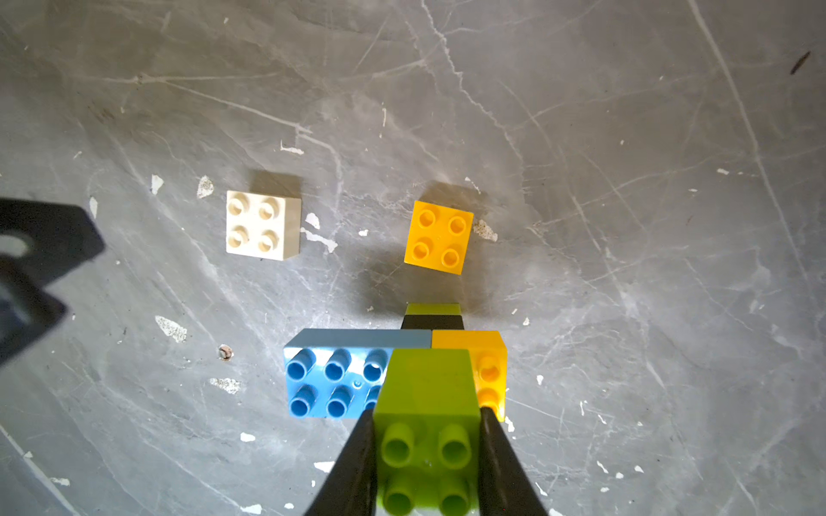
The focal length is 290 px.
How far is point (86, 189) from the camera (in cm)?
15.4
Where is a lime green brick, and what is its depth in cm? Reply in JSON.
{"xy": [427, 379], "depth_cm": 9.3}
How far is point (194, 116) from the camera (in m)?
0.146
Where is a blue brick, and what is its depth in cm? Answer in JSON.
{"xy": [334, 379], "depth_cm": 11.9}
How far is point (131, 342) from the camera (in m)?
0.171
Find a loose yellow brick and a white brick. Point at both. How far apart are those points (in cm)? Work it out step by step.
Loose yellow brick: pixel (437, 237), depth ≈ 13.4 cm
White brick: pixel (260, 225), depth ≈ 14.1 cm
Gap across the image ≈ 8.7 cm
Depth gap = 14.1 - 13.4 = 0.7 cm
Total distance = √(gap across the image² + depth gap²) = √(8.7² + 0.7²) = 8.7 cm
